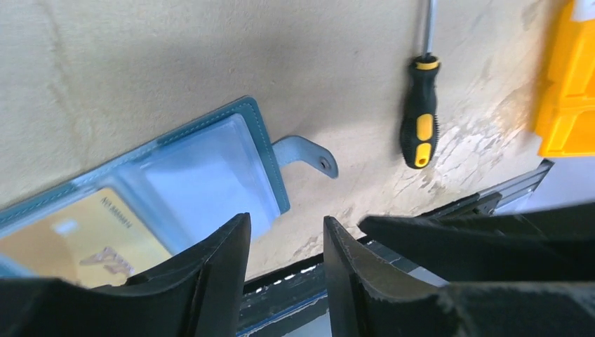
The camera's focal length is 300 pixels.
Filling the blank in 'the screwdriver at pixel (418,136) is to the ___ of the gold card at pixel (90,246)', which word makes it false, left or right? left
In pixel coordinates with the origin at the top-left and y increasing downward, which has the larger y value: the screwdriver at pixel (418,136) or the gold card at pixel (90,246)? the gold card
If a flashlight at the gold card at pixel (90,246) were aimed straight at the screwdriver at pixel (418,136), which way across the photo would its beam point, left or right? right
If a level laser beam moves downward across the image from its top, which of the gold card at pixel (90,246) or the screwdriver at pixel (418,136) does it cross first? the screwdriver
